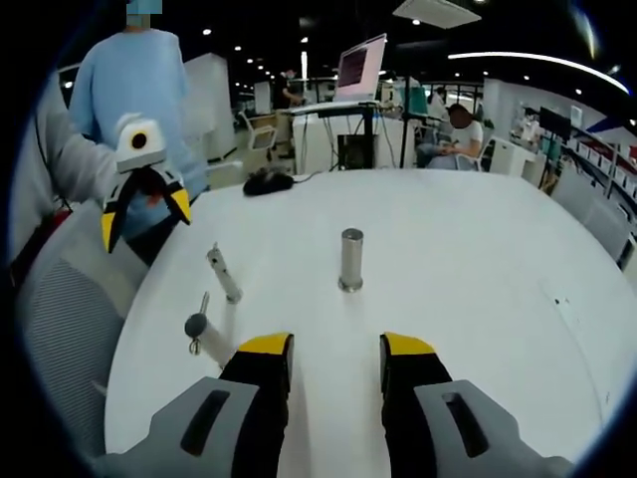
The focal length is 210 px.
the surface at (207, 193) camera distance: 45.2 cm
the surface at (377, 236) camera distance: 28.8 cm
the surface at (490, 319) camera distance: 16.6 cm
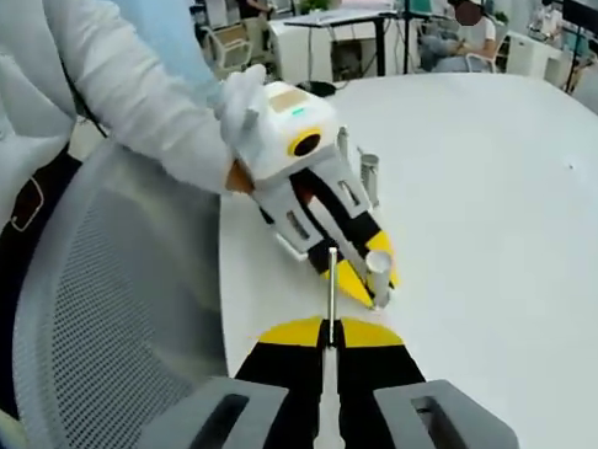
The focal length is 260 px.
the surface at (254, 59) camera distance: 287.4 cm
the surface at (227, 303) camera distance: 24.1 cm
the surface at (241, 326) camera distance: 22.3 cm
